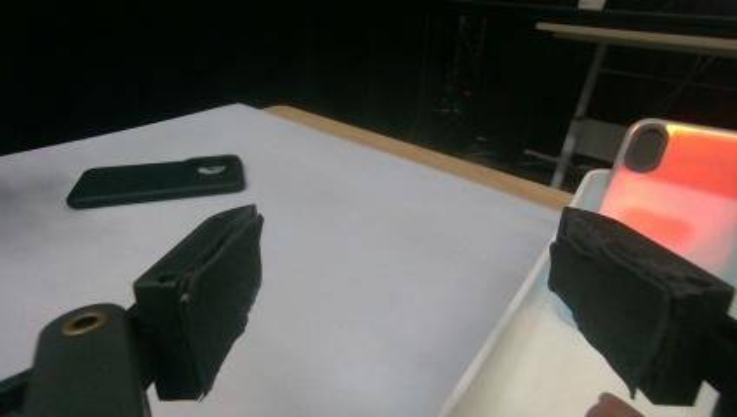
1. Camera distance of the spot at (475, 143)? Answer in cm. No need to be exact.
225 centimeters
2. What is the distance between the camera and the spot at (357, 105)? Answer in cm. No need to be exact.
168 centimeters
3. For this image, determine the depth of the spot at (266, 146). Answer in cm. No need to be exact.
52 centimeters
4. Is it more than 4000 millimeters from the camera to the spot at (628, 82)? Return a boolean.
false
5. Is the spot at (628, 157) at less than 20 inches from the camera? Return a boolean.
true
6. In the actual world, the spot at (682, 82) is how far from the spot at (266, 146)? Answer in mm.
1610 millimeters
